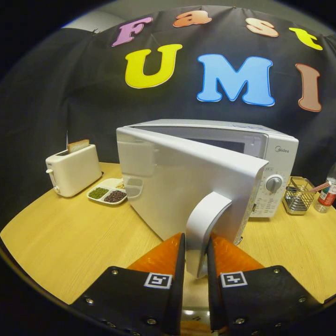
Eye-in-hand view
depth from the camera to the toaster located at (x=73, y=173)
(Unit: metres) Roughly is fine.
0.49 m
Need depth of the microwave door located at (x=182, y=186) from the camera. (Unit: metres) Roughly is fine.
0.16 m
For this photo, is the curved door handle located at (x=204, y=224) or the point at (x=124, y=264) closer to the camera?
the curved door handle located at (x=204, y=224)
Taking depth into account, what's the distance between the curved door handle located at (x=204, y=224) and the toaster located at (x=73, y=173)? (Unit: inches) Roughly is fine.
21 in
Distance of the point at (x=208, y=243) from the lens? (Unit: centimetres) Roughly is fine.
11 cm
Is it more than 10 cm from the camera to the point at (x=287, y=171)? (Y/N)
Y
